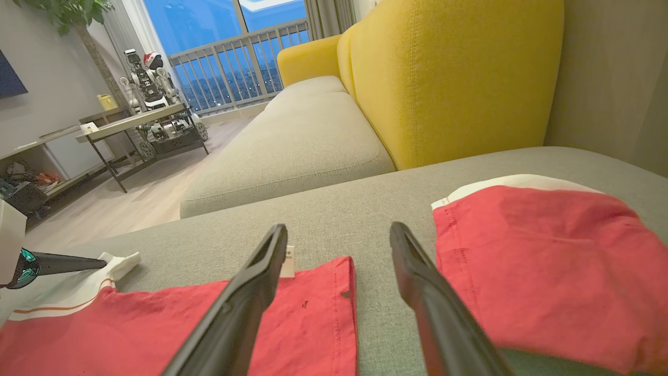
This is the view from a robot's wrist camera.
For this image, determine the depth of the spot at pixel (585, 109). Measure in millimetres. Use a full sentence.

The camera is separated from the spot at pixel (585, 109) by 426 millimetres.

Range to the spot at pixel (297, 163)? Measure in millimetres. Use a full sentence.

The spot at pixel (297, 163) appears at a camera distance of 634 millimetres.

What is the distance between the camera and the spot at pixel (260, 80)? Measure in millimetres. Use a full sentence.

Measured from the camera, the spot at pixel (260, 80) is 3363 millimetres away.

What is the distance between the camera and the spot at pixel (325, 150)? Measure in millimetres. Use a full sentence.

The spot at pixel (325, 150) sits 658 millimetres from the camera.

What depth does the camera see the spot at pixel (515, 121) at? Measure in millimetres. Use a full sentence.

The spot at pixel (515, 121) is at a depth of 495 millimetres.

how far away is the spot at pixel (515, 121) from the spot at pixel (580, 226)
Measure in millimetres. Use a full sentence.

The Euclidean distance from the spot at pixel (580, 226) to the spot at pixel (515, 121) measures 382 millimetres.

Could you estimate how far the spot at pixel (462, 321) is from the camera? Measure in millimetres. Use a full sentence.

The camera's distance to the spot at pixel (462, 321) comes out to 64 millimetres.

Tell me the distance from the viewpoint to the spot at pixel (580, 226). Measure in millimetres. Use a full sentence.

The range from the camera to the spot at pixel (580, 226) is 189 millimetres.

